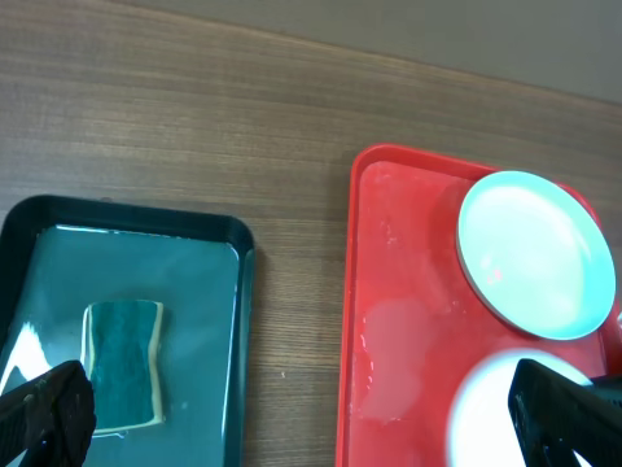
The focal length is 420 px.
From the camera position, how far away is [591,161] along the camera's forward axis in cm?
54.2

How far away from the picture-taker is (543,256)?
457 mm

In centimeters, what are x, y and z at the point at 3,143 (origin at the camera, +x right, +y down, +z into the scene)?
(-27.3, -8.0, 36.3)

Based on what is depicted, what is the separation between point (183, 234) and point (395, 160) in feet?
0.778

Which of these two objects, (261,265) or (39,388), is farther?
(261,265)

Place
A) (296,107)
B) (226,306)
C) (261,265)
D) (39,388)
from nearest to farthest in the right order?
1. (39,388)
2. (226,306)
3. (261,265)
4. (296,107)

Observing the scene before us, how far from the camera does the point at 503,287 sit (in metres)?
0.428

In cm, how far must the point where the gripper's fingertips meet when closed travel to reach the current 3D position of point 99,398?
24.7

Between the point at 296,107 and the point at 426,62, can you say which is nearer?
the point at 296,107

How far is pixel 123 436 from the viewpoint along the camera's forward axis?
0.299 meters

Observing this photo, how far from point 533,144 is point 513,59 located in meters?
0.110

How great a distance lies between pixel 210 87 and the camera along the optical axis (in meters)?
0.441

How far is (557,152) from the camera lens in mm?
533

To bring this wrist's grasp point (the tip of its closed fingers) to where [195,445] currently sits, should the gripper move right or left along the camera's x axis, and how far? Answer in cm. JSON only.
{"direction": "left", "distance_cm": 8.3}

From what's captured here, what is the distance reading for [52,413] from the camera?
80mm

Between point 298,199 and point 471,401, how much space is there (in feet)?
0.791

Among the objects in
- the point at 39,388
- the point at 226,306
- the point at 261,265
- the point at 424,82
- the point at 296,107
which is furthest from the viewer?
the point at 424,82

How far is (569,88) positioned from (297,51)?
37.8 centimetres

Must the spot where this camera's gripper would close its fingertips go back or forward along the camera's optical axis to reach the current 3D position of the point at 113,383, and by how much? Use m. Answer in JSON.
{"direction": "forward", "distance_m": 0.191}

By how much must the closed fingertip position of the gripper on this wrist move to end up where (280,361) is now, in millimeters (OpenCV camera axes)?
(-22, 73, 255)

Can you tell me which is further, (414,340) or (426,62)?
(426,62)

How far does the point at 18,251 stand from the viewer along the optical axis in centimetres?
31.2

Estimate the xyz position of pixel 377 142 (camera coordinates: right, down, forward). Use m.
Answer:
(0.073, -0.101, 0.467)

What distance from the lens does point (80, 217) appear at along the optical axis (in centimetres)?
33.7

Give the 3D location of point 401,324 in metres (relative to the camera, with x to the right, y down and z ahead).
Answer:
(0.082, 0.084, 0.387)

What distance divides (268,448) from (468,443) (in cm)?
17.0
